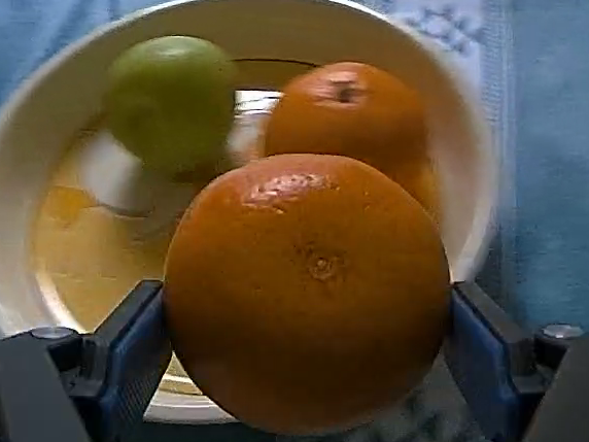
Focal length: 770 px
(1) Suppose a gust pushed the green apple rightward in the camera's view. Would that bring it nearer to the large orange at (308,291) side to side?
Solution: yes
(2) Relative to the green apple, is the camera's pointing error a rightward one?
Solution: yes
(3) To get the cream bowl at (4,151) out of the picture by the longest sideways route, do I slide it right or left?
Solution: right
